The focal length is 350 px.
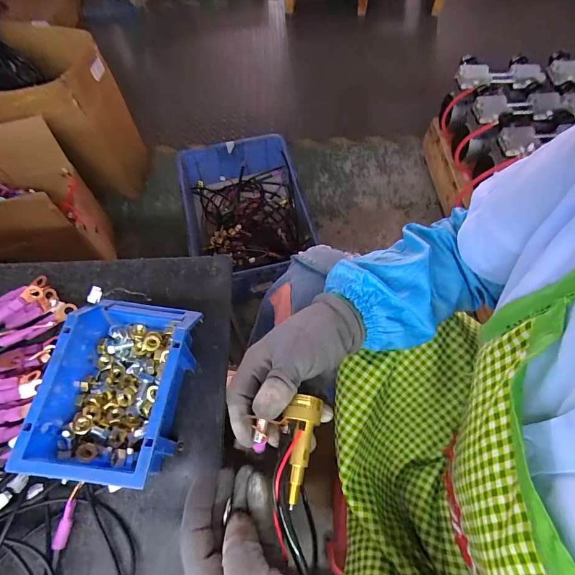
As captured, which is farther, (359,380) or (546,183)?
(359,380)

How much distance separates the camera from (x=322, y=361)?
0.963 feet

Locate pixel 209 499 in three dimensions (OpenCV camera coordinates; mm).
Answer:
(-62, 171, 264)

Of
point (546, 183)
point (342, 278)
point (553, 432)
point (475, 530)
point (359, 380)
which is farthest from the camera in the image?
point (359, 380)

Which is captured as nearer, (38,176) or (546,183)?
(546,183)

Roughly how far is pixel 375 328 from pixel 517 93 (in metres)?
1.330

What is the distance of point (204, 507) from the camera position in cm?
25.8

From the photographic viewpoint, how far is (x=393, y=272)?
336 mm

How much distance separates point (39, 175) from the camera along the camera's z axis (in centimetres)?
121.4

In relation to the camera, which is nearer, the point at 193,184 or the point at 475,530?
the point at 475,530

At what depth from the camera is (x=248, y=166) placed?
1463mm

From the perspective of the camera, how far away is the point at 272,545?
0.262 m

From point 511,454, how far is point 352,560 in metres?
0.255

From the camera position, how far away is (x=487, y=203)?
34.9 centimetres

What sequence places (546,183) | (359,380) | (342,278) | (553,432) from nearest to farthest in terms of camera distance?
(553,432), (546,183), (342,278), (359,380)

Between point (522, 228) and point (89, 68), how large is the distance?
1.468 m

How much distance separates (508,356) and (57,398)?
1.316ft

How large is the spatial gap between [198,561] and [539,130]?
4.850 feet

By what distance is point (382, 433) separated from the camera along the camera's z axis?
0.409 meters

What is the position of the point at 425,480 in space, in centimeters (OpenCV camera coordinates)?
(15.9, 22.2, 38.1)

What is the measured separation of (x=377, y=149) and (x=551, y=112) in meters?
0.645

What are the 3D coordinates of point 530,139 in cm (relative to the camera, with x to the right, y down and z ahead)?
(75.4, -45.2, 113.1)

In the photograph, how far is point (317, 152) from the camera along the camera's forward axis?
1.667m
